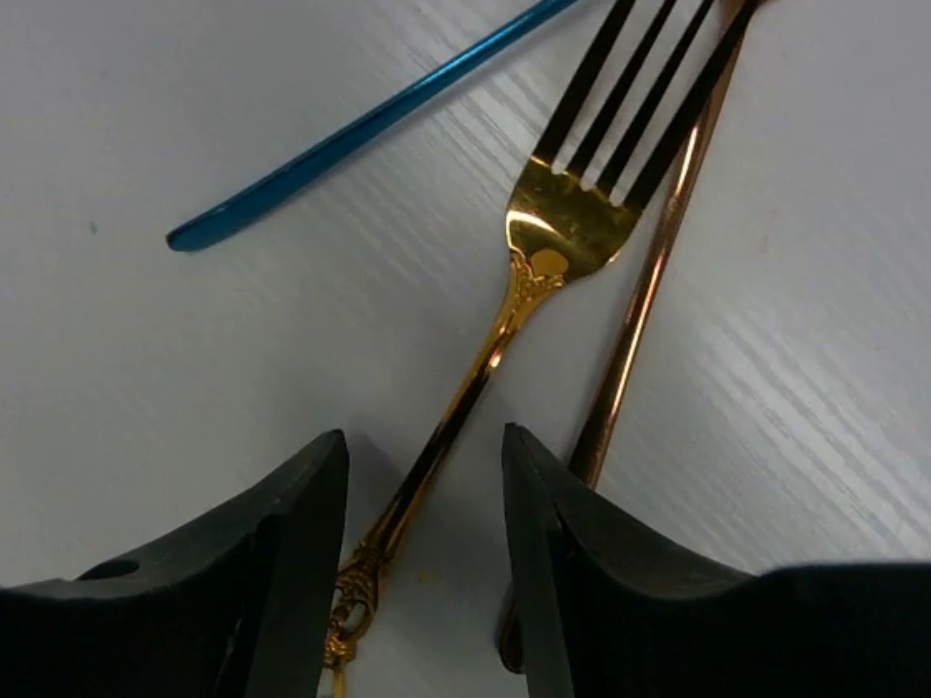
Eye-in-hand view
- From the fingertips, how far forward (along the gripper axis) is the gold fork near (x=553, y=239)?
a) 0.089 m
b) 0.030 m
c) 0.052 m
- b)
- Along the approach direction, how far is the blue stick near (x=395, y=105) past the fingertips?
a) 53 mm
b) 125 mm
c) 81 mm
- a)
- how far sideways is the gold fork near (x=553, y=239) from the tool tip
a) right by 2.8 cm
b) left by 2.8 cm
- a)
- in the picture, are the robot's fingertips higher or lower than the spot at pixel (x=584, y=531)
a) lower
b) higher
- b)
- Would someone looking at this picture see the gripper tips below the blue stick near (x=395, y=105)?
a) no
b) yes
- b)
